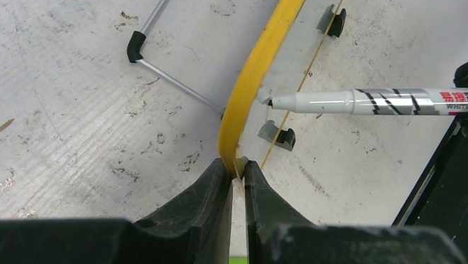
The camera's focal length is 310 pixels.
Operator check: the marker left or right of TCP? Right
